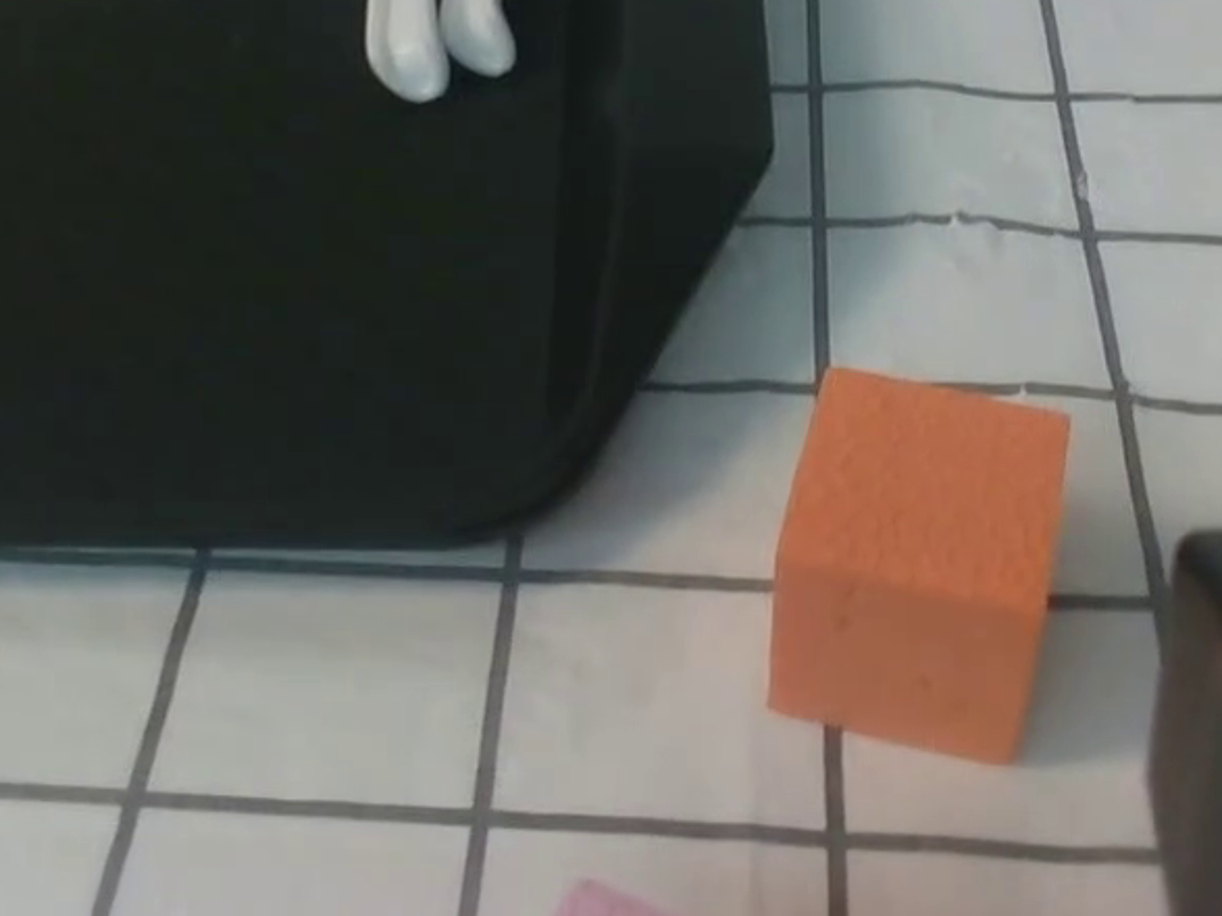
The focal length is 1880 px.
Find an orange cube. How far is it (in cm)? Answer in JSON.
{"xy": [919, 558], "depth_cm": 23.4}
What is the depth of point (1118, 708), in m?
0.260
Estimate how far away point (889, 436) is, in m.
0.247
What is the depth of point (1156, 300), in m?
0.316
